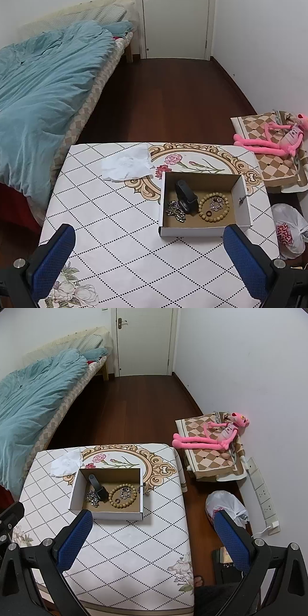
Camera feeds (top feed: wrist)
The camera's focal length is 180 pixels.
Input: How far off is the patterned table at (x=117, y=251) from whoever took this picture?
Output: 342 millimetres
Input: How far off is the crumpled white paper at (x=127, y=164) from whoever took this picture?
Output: 459 millimetres
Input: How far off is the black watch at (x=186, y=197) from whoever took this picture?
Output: 355 millimetres
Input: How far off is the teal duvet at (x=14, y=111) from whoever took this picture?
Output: 392 millimetres
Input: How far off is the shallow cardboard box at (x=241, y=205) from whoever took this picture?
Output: 340 millimetres
